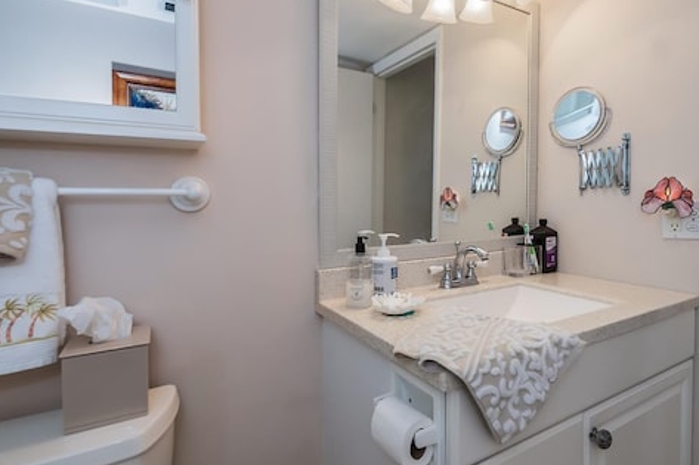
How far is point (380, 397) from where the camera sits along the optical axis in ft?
2.47

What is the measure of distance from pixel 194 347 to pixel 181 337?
1.7 inches

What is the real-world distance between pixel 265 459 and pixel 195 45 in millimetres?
1079

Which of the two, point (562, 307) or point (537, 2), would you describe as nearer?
point (562, 307)

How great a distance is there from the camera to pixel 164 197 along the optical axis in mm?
912

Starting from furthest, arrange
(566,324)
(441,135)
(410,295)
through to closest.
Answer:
(441,135)
(410,295)
(566,324)

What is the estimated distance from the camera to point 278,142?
1.01 m

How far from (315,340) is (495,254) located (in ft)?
2.35

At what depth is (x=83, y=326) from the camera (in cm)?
74

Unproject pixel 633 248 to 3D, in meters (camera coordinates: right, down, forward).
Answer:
(0.94, 0.05, 1.13)

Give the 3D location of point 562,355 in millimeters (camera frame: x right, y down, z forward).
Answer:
(414, 234, 690)

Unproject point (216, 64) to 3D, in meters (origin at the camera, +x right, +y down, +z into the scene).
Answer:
(-0.33, -0.43, 0.92)

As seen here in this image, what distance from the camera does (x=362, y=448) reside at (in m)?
0.90

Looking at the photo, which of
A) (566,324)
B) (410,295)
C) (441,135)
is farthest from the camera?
(441,135)

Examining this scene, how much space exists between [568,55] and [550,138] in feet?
1.03

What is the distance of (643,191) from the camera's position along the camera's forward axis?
109 centimetres

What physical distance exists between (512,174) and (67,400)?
1.42 m

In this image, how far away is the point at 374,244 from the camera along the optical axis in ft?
3.72

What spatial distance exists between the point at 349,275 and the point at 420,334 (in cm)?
39

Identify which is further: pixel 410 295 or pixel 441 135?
pixel 441 135

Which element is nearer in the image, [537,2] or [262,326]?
[262,326]

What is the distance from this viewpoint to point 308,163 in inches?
41.2

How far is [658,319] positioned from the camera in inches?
35.3
